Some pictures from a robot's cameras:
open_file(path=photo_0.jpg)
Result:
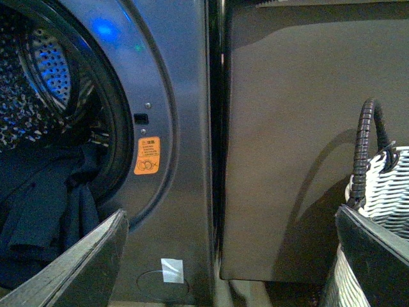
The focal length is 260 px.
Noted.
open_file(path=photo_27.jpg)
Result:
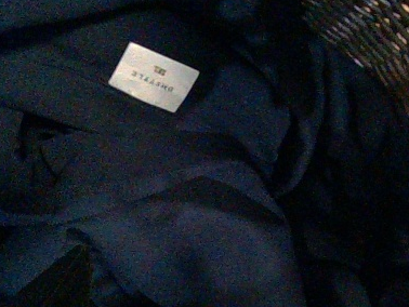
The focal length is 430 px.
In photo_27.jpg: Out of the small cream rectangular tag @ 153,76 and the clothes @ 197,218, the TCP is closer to the clothes.
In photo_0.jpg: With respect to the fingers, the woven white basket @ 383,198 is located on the right.
